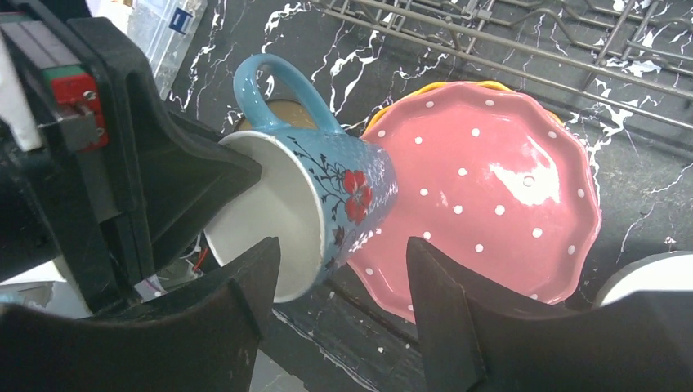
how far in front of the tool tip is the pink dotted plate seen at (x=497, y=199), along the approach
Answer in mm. Roughly 94 mm.
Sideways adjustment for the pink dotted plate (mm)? Right by 120 mm.
